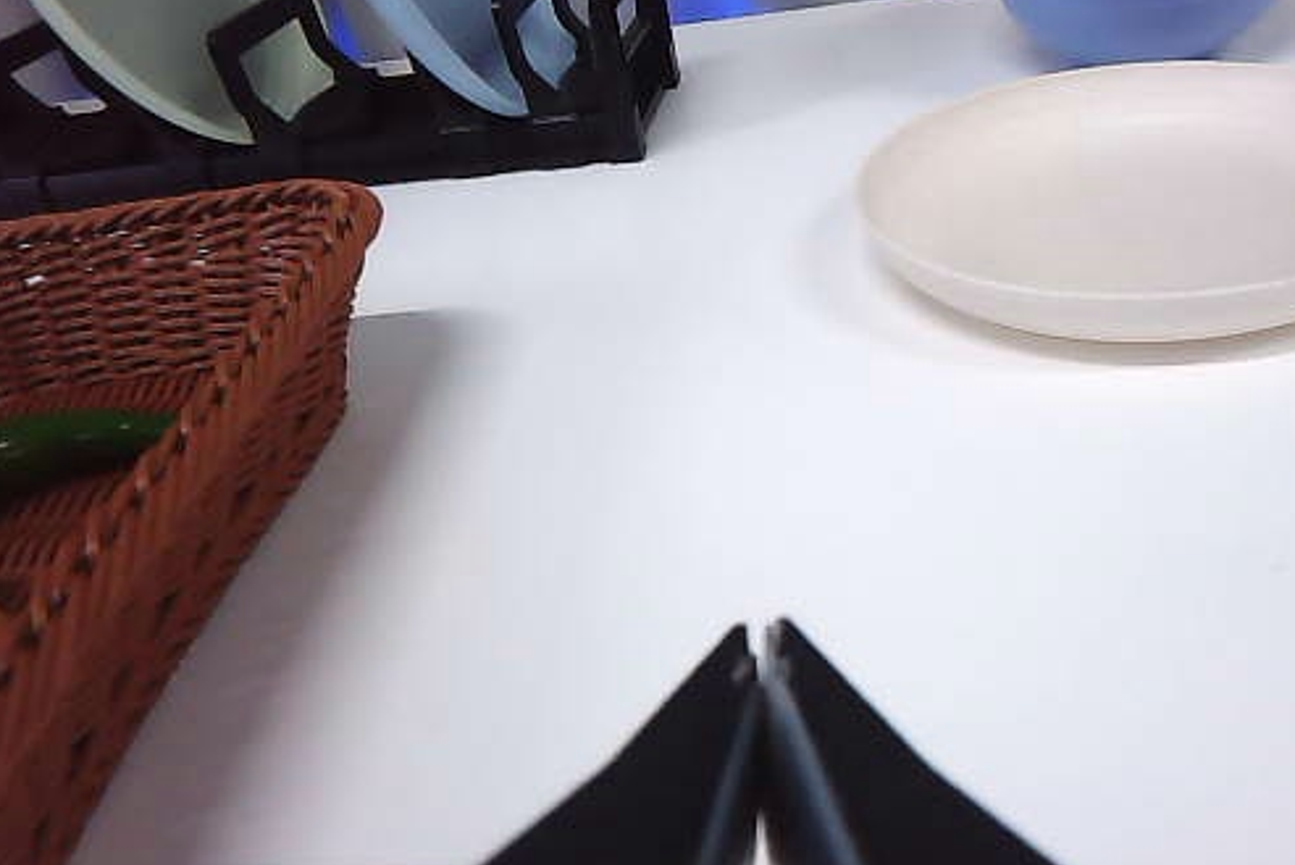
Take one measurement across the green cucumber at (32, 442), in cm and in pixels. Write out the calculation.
Real size ~ 2.3 cm
Edge pixels: (26, 415), (44, 489)
Size in the image = sqrt((44 - 26)**2 + (489 - 415)**2) = 76 px
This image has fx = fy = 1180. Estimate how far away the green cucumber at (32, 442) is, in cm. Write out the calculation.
Depth = focal length * real size / size in the image = 1180 * 2.3 / 76 = 35.7 cm
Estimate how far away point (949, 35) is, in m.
0.669
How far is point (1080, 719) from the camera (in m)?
0.251
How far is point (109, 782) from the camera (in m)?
0.276
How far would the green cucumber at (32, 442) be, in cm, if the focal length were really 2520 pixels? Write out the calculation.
Depth = focal length * real size / size in the image = 2520 * 2.3 / 76 = 76.3 cm
